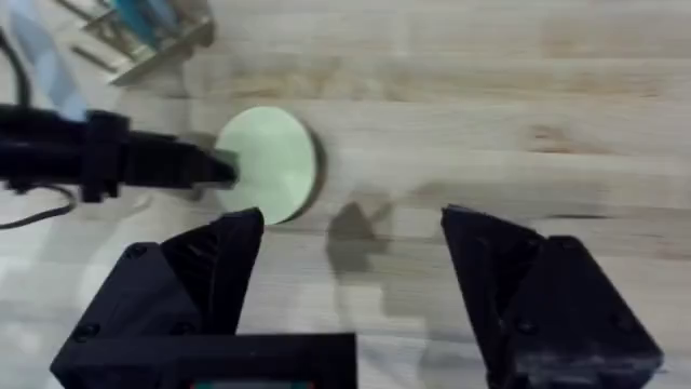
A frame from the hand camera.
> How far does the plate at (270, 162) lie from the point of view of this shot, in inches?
15.5 inches.
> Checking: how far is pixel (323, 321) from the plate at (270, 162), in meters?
0.163 meters.
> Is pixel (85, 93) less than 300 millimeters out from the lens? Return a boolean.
False
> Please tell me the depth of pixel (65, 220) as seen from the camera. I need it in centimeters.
42.0 centimeters.
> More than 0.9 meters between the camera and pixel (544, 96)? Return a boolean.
False
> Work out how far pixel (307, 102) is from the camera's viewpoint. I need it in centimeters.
39.7 centimeters.
